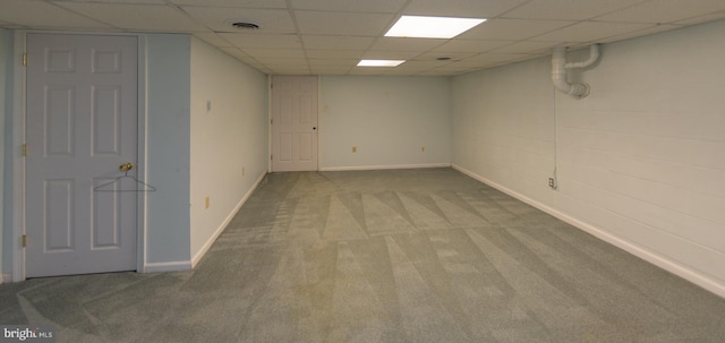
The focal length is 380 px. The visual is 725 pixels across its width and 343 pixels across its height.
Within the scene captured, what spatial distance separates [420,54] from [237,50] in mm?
2107

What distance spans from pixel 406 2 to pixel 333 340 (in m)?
2.03

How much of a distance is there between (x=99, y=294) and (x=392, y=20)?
2885 millimetres

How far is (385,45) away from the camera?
12.7 feet

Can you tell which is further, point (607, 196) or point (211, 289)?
point (607, 196)

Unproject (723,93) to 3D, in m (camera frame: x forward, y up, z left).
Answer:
(2.67, 0.55, -2.52)

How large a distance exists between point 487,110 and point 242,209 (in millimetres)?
4243

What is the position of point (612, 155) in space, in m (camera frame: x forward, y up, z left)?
(3.71, 0.15, -2.43)

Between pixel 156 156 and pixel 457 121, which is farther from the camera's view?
pixel 457 121

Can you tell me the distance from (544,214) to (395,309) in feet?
9.88

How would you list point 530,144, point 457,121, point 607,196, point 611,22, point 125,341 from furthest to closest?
point 457,121, point 530,144, point 607,196, point 611,22, point 125,341

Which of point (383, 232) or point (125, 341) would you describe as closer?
point (125, 341)

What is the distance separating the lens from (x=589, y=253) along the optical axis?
136 inches

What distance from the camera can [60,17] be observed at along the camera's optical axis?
2527mm

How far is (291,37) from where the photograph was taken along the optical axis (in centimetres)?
337

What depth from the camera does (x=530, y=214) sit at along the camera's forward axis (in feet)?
15.4

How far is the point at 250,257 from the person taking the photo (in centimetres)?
340

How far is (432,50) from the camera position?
13.9ft

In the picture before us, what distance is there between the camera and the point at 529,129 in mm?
5172

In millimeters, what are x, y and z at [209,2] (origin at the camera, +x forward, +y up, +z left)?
(2260, 998, 908)

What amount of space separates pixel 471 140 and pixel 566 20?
14.9 ft

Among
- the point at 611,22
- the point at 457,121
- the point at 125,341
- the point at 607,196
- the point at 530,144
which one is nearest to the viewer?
the point at 125,341

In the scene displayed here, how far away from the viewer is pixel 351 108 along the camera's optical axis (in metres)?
7.94
